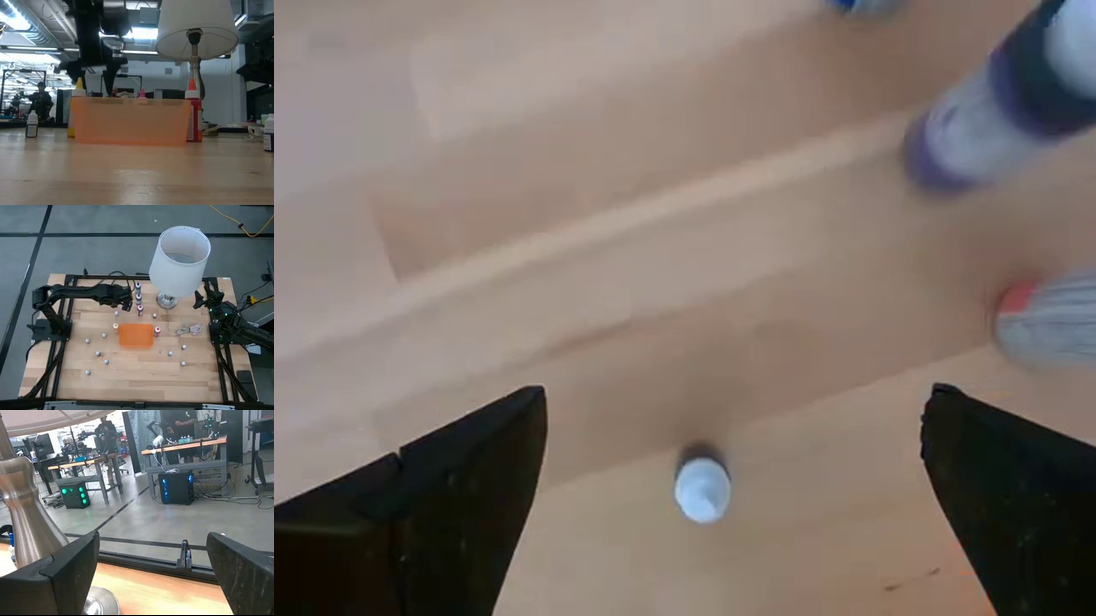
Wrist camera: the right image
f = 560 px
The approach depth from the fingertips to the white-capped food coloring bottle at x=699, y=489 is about 4.8 centimeters.
